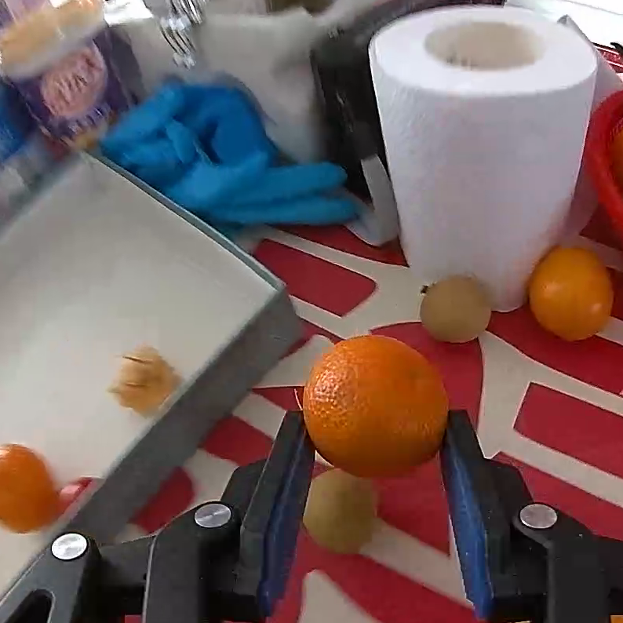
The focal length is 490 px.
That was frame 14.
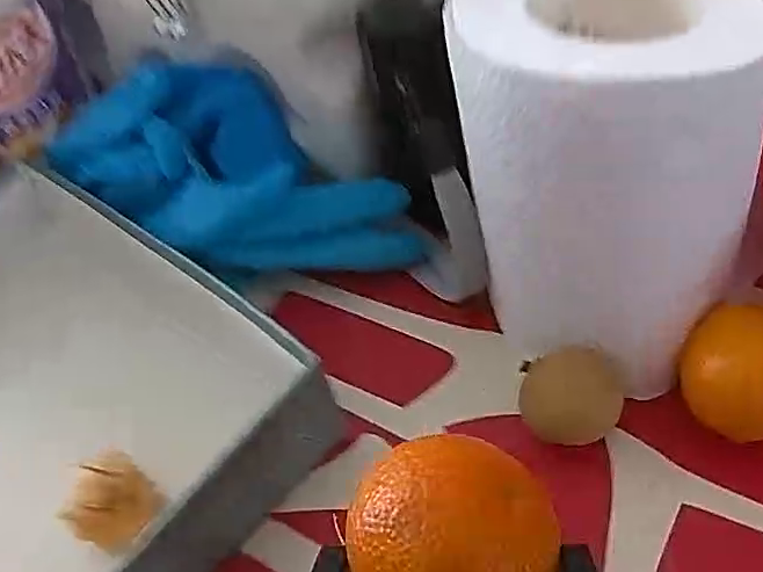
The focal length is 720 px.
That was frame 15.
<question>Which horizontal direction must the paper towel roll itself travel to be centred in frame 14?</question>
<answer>left</answer>
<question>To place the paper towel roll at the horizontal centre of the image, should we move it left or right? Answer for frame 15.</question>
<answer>left</answer>
